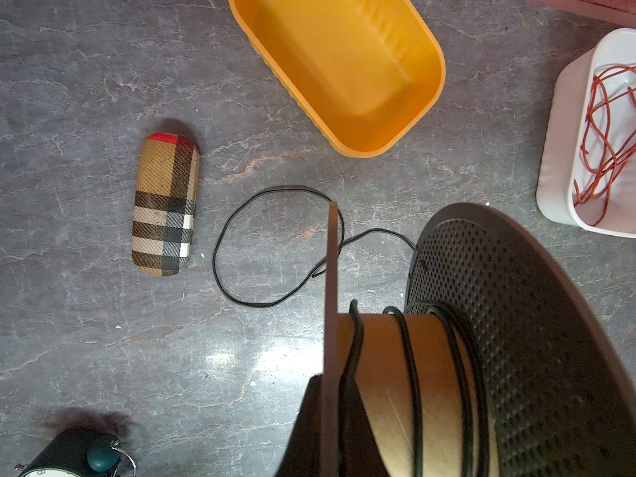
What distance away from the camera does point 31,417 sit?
0.36 meters

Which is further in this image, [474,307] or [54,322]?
[54,322]

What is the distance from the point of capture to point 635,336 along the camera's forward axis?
0.44 metres

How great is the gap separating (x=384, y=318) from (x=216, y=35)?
0.39m

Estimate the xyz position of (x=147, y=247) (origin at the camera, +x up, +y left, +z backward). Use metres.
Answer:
(-0.010, 0.198, -0.323)

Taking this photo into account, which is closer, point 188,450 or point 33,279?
point 33,279

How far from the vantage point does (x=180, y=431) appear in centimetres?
38.1

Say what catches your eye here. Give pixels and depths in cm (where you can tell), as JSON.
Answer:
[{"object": "spool", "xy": [530, 330], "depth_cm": 7.8}, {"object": "cable", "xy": [215, 267]}]

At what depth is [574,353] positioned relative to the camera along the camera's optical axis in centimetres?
6.4

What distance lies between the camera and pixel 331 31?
351 millimetres

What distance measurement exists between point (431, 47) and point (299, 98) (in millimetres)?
167

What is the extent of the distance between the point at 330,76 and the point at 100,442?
0.52 meters

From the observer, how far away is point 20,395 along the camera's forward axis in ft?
1.18

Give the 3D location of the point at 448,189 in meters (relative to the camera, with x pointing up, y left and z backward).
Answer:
(0.068, -0.192, -0.387)

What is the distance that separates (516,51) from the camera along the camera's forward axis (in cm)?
37.9

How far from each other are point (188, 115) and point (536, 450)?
411mm

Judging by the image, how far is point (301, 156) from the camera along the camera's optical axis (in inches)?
14.37

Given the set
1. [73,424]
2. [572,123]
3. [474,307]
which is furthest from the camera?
[73,424]
